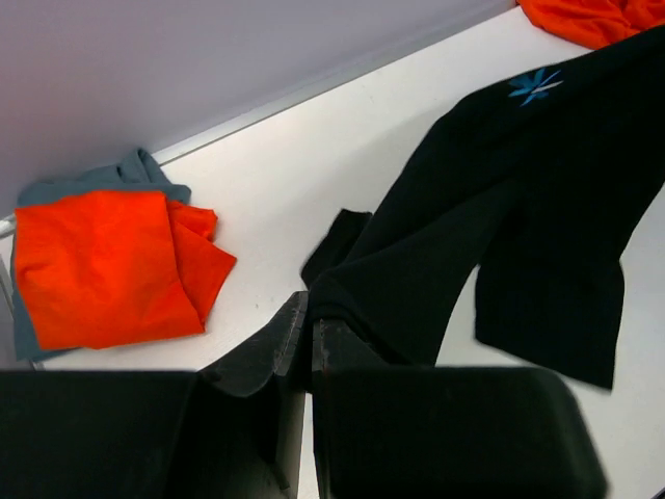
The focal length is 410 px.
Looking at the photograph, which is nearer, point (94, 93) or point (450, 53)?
point (94, 93)

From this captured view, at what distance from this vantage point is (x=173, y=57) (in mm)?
473

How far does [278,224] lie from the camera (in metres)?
0.571

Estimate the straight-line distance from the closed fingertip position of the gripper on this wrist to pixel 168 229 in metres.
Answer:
0.391

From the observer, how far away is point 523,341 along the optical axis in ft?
1.778

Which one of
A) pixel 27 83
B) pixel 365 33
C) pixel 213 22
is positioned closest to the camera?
pixel 27 83

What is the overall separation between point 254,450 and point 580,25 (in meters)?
0.872

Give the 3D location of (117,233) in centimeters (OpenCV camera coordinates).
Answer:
(-24.5, -2.6, 47.0)

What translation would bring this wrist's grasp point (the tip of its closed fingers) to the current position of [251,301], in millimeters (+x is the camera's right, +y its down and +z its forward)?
(-95, 44, 388)

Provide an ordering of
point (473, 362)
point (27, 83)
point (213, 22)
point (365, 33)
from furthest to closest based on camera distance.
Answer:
point (365, 33) > point (473, 362) > point (213, 22) > point (27, 83)

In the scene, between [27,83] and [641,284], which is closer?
[27,83]

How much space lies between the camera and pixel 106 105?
48.4 cm

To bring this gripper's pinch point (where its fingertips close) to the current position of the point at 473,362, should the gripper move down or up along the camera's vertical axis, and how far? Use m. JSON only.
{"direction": "down", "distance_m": 0.120}

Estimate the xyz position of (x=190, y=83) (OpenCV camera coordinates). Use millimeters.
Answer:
(-178, -223, 522)

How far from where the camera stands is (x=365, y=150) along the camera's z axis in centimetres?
61.2

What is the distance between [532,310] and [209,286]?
43.5cm

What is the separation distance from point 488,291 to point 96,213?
19.96 inches

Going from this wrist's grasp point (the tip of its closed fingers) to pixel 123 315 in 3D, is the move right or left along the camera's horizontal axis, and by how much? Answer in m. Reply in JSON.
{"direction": "left", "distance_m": 0.222}

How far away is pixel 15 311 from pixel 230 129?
37.8cm

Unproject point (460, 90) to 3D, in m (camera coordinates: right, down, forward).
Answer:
(0.215, -0.267, 0.653)

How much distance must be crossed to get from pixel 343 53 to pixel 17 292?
0.566 metres

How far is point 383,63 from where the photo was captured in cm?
66.3

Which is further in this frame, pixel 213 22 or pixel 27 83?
pixel 213 22

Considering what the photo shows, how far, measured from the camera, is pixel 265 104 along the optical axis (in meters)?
0.629

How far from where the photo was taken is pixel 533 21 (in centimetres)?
70.2

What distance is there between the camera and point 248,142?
23.89 inches

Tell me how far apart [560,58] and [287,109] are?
476 mm
